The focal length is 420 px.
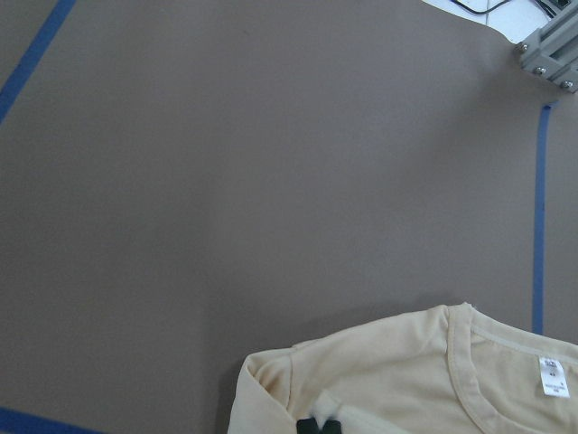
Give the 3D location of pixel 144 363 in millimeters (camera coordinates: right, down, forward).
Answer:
(-80, 80, 234)

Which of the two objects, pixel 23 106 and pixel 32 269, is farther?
pixel 23 106

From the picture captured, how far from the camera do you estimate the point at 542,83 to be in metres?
0.403

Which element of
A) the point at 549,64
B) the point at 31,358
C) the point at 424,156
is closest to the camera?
the point at 31,358

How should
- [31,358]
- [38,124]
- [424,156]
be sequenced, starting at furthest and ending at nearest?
[424,156], [38,124], [31,358]

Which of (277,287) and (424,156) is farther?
(424,156)

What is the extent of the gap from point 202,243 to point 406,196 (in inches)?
6.22

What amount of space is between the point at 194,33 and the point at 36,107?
12.1cm

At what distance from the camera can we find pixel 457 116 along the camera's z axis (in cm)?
36.0

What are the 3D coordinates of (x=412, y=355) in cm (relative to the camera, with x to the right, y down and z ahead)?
(8.2, 9.1, 28.2)

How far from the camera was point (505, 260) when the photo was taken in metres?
0.330

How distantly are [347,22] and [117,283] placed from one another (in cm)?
27.6

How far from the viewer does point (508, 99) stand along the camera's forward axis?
1.263 ft

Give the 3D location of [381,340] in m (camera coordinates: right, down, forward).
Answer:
(0.061, 0.080, 0.279)

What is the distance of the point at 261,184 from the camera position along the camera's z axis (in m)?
0.288

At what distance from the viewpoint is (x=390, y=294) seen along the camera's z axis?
292mm

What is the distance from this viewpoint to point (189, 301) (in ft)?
0.824

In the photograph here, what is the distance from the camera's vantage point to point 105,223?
9.90 inches

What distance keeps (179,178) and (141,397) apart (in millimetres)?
131

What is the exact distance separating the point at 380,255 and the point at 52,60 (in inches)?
10.05

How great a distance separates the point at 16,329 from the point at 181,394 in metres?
0.094

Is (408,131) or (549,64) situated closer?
(408,131)

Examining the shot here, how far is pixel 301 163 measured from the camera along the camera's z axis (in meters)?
0.303
